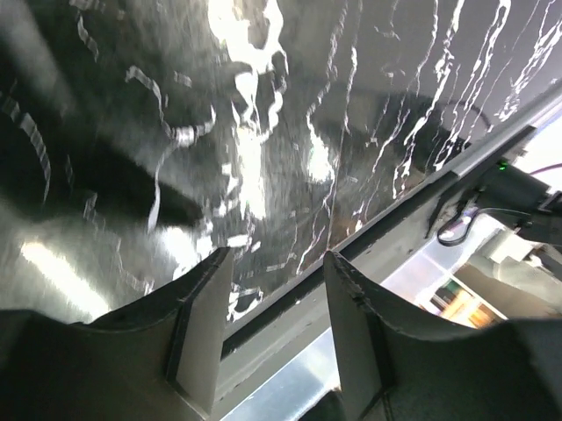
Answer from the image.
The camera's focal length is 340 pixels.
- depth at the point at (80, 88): 9 cm
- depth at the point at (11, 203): 9 cm
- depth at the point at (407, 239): 37 cm
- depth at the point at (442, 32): 18 cm
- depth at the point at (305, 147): 16 cm
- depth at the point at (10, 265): 10 cm
